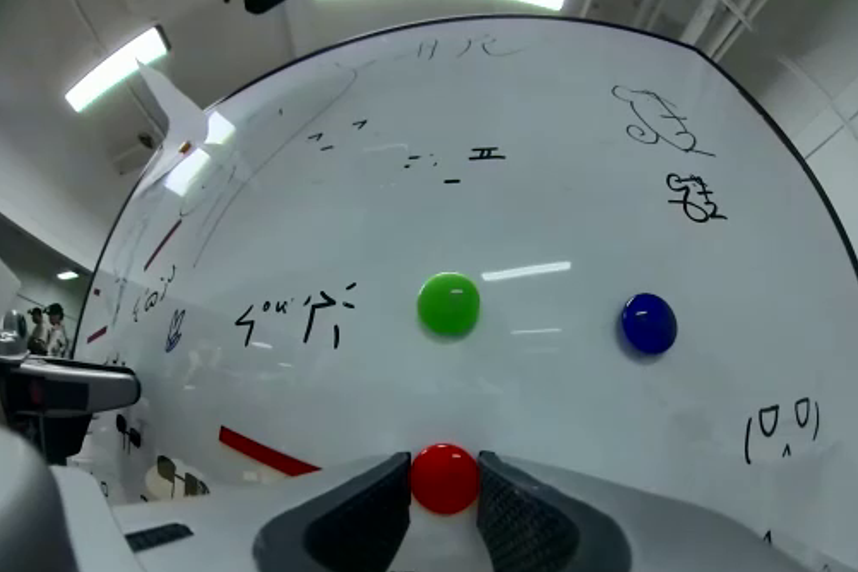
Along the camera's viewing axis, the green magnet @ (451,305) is 118 mm out.
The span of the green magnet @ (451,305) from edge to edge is 28 mm.
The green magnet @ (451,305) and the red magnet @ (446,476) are 77 mm apart.
